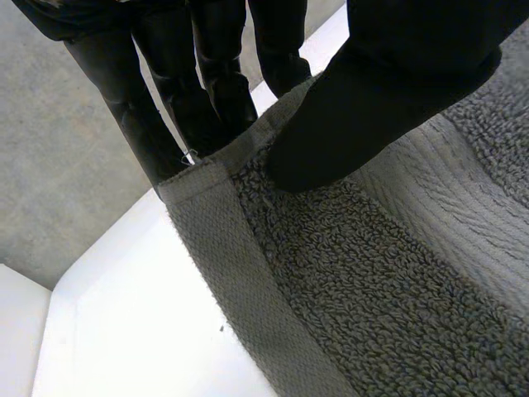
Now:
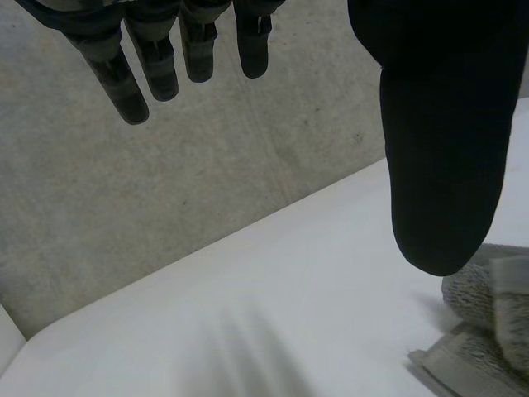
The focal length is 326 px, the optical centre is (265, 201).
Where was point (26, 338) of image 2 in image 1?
[51, 289]
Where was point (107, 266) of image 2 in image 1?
[98, 200]
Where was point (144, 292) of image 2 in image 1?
[146, 211]
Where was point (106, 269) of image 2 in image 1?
[97, 203]
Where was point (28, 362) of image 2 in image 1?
[65, 304]
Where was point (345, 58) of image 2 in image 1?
out of view
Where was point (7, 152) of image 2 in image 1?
out of view
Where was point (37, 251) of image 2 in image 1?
[17, 207]
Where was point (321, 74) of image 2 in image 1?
out of view
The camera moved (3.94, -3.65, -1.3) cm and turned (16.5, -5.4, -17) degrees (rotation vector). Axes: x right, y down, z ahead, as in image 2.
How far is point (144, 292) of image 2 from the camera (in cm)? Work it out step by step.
Match in image 1: (146, 211)
Lens distortion: small
With the camera's turn undone = (146, 211) rotated by (-16.5, 5.4, 17) degrees = (164, 273)
Parallax in x = 164 − 144 = 20 px
Pixels from centre = 164 − 265 = -101 px
Depth = (focal length × move right − pixels from centre × move ahead) / parallax = (326 × 3.94 − (-101) × (-1.3)) / 20 = (1284.44 − 131.3) / 20 = 1153.14 / 20 = 57.7 cm
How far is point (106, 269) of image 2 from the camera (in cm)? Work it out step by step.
Match in image 1: (97, 203)
Lens distortion: small
With the camera's turn undone = (97, 203) rotated by (-16.5, 5.4, 17) degrees = (124, 251)
Parallax in x = 124 − 106 = 18 px
Pixels from centre = 124 − 265 = -141 px
Depth = (focal length × move right − pixels from centre × move ahead) / parallax = (326 × 3.94 − (-141) × (-1.3)) / 18 = (1284.44 − 183.3) / 18 = 1101.14 / 18 = 61.2 cm
